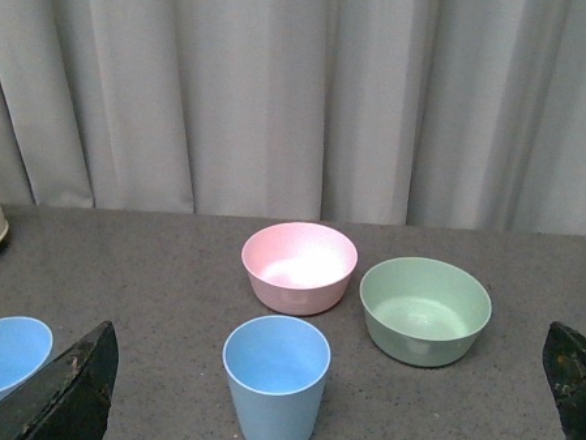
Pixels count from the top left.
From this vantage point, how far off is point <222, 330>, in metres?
0.502
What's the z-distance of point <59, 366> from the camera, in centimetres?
8.2
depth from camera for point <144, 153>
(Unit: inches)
25.5
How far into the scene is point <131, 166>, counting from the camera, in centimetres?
65.8
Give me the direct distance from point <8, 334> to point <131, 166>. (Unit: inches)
12.4
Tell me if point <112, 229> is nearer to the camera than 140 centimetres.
yes
